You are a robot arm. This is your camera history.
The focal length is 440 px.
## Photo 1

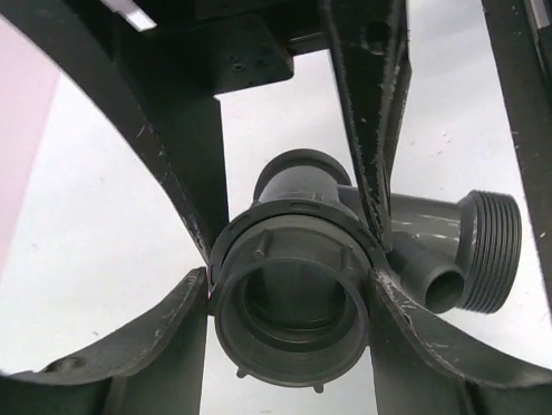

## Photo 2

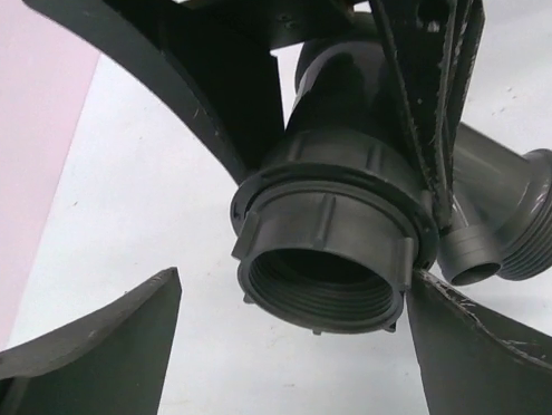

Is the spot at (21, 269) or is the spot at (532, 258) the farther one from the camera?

The spot at (21, 269).

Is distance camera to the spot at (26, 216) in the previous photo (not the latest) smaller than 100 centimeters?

Yes.

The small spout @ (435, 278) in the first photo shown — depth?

17.4 centimeters.

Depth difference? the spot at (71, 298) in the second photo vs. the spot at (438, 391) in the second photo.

44.8 centimeters.

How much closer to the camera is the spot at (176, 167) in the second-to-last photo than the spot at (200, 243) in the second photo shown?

30.7 centimeters.

